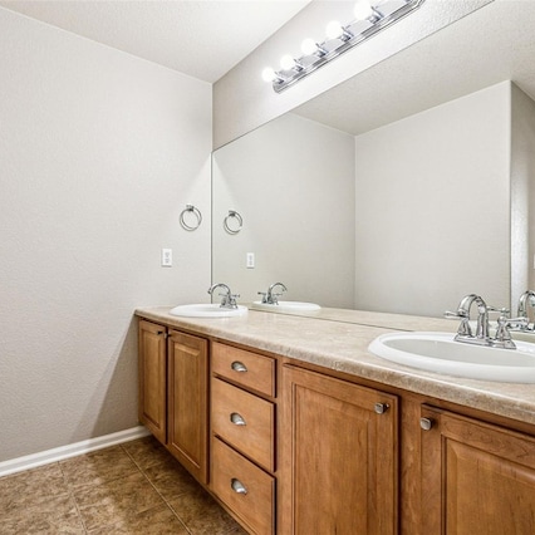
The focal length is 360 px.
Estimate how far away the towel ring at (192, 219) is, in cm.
252.3
